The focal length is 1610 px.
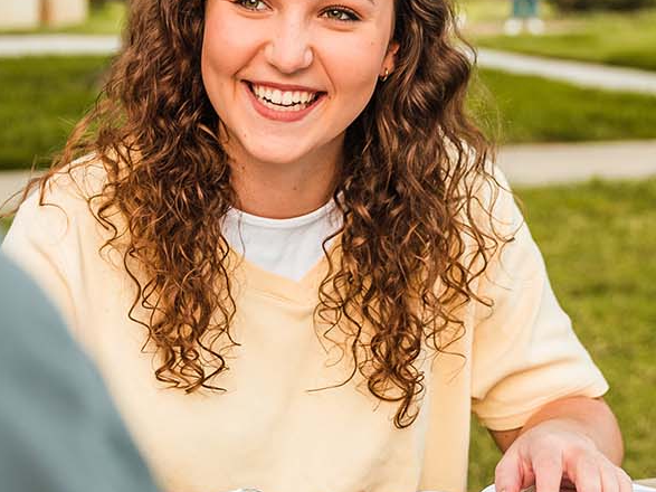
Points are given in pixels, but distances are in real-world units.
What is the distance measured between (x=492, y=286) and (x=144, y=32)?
0.70m

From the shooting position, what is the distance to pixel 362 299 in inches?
96.2

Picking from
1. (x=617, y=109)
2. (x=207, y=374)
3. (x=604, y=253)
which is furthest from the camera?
(x=617, y=109)

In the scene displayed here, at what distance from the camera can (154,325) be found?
236 centimetres

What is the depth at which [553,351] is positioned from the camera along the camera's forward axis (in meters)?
2.57

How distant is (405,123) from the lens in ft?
8.55

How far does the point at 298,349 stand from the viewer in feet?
7.99

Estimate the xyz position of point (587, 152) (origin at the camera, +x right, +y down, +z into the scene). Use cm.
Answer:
(168, -61, 1045)

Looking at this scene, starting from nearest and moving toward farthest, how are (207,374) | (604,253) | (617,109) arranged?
(207,374), (604,253), (617,109)

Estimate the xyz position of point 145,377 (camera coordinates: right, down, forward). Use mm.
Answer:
(-271, 194, 2406)

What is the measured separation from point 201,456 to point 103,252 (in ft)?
1.13

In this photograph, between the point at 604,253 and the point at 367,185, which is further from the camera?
the point at 604,253

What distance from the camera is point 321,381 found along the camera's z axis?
2458mm

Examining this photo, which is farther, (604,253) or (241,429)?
(604,253)

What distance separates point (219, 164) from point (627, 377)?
328 cm

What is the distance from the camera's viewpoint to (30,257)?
242cm

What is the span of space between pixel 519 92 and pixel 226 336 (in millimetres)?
10548

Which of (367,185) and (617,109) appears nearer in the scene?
(367,185)

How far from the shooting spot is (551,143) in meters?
10.9

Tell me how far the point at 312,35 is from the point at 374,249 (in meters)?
0.34

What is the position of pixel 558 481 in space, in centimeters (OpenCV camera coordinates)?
(30, 30, 211)

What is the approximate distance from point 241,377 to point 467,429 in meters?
0.41

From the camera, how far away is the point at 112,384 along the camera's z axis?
2.45 meters
